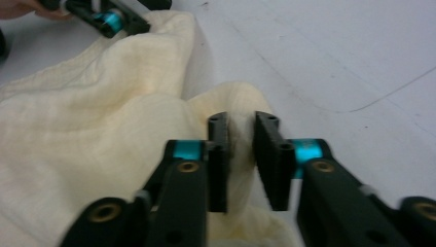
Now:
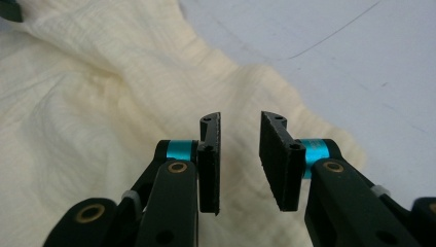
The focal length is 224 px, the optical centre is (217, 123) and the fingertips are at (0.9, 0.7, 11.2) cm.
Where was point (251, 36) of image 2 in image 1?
[302, 78]
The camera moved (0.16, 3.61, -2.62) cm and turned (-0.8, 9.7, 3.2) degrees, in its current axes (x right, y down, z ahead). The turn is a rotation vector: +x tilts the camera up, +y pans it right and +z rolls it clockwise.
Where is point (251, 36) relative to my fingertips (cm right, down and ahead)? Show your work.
Same point in image 1: (302, 78)
Lens distortion: small
Corrected for the turn = (302, 78) rotated by (0.8, -9.7, -3.2) degrees = (259, 73)
Parallax in y = 73 − 36 = 37 px
Pixels from centre = 73 − 123 = -50 px
Depth = (focal length × move down − pixels from centre × move ahead) ÷ parallax = (224 × 3.61 − (-50) × (-2.62)) ÷ 37 = (808.64 − 131) ÷ 37 = 677.64 ÷ 37 = 18.3 cm
Right of the camera = (x − centre x) × depth ÷ focal length = (251 − 217) × 18.3 ÷ 224 = 2.8 cm
Down from the camera = (y − centre y) × depth ÷ focal length = (36 − 123) × 18.3 ÷ 224 = -7.1 cm
Offset = (right, down, depth) − fingertips = (2.8, -7.1, 18.3) − (0.9, 0.7, 11.2) = (1.9, -7.8, 7.1) cm
Is that point where the fingertips would close? no
